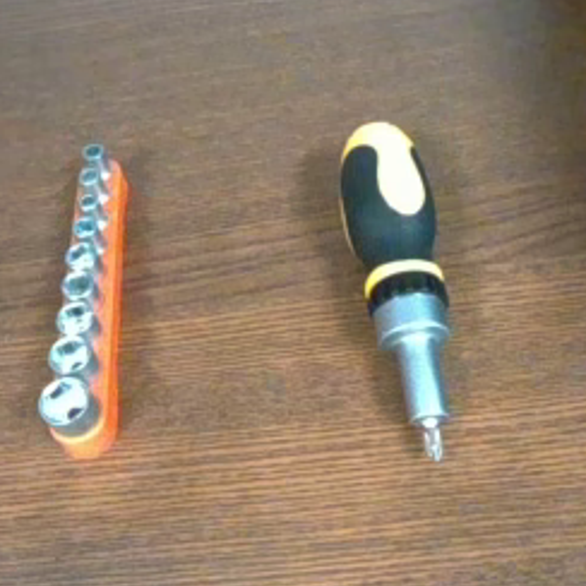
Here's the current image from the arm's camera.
**is the yellow-and-black screwdriver at (385, 186) over 9.3 millimetres wide**
Yes

